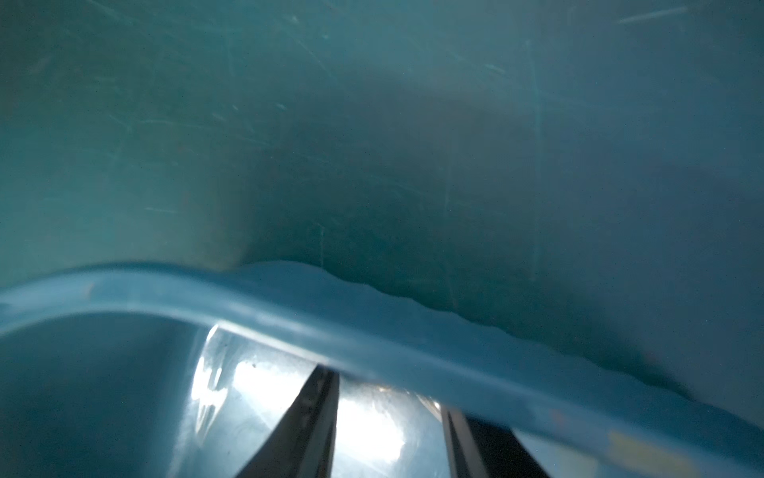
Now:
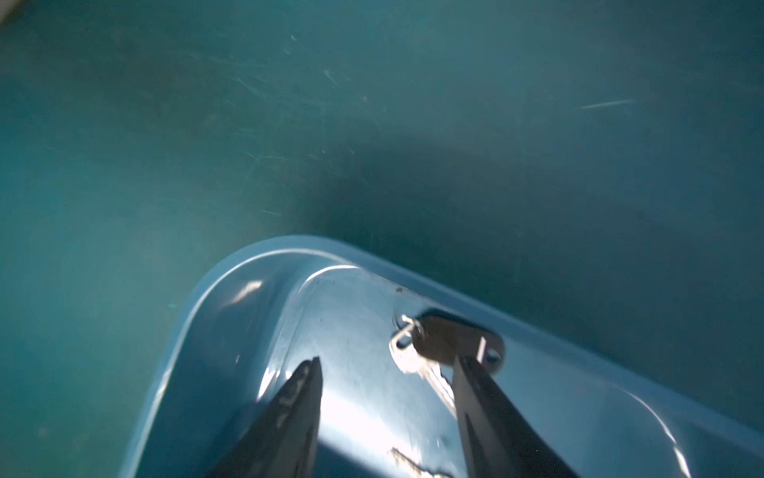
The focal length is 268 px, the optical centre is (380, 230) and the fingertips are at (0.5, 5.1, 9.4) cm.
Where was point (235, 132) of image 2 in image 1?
[87, 84]
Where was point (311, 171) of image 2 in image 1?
[219, 140]
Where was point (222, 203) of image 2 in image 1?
[77, 201]
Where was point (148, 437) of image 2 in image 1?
out of view
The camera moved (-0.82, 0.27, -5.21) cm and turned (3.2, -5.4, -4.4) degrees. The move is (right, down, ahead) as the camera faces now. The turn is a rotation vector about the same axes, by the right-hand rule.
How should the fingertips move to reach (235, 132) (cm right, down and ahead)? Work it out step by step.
Match in image 1: (87, 84)
Lens distortion: small
Without the rotation = (87, 84) rotated by (-3.2, 5.4, 4.4) degrees = (154, 96)
Disparity in x = 154 − 235 = -81 px
Pixels from centre = 154 − 380 = -226 px
Depth = (focal length × move right − pixels from centre × move ahead) ÷ disparity = (268 × (-0.82) − (-226) × (-5.21)) ÷ (-81) = (-219.76 − 1177.46) ÷ (-81) = -1397.22 ÷ (-81) = 17.2 cm
Right of the camera ≈ -9.3 cm
Down from the camera ≈ -5.9 cm
From the fingertips = (right, down, depth) − fingertips = (-9.3, -5.9, 17.2) − (0.5, 5.1, 9.4) = (-9.8, -11.0, 7.8) cm
Between the fingers? no
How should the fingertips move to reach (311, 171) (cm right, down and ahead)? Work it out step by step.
Match in image 1: (219, 140)
Lens distortion: small
Without the rotation = (219, 140) rotated by (-3.2, 5.4, 4.4) degrees = (260, 150)
Disparity in x = 260 − 311 = -51 px
Pixels from centre = 260 − 380 = -120 px
Depth = (focal length × move right − pixels from centre × move ahead) ÷ disparity = (268 × (-0.82) − (-120) × (-5.21)) ÷ (-51) = (-219.76 − 625.2) ÷ (-51) = -844.96 ÷ (-51) = 16.6 cm
Right of the camera ≈ -4.3 cm
Down from the camera ≈ -3.4 cm
From the fingertips = (right, down, depth) − fingertips = (-4.3, -3.4, 16.6) − (0.5, 5.1, 9.4) = (-4.8, -8.5, 7.2) cm
Between the fingers? no
